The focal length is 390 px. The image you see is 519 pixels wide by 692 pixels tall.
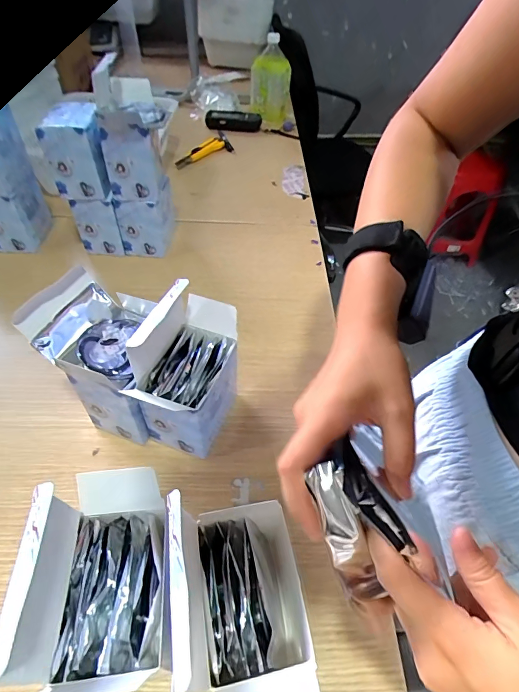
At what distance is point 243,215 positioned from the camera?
76.0cm

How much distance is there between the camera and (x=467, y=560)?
0.205 m

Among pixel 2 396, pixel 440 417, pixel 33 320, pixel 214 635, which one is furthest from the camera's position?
pixel 2 396

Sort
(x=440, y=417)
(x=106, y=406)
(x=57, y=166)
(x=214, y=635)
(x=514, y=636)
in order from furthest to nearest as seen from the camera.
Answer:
1. (x=57, y=166)
2. (x=106, y=406)
3. (x=440, y=417)
4. (x=214, y=635)
5. (x=514, y=636)

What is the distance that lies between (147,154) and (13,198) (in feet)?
0.778

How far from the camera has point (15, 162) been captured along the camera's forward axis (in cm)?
62.5

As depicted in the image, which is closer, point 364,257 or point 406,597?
point 406,597

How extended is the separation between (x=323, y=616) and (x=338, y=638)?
1.9cm

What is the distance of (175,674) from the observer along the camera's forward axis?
18.5cm

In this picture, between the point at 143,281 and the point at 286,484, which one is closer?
the point at 286,484

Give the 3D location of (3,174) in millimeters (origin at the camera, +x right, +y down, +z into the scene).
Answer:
(-392, -263, 599)

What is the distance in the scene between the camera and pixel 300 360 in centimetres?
52.6

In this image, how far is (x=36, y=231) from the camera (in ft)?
2.194

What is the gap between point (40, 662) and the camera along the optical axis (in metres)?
0.216

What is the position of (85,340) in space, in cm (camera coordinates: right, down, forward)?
(-17.3, -0.6, 38.7)

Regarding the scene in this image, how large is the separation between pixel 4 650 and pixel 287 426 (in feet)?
1.049

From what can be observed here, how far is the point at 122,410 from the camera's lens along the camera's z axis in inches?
15.48

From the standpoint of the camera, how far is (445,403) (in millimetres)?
322

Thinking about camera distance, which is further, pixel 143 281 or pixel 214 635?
pixel 143 281

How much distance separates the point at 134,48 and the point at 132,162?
143.2 cm

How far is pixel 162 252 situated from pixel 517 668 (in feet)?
2.114

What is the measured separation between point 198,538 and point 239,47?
72.78 inches

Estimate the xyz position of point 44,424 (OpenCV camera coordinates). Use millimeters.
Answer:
(-250, 91, 453)
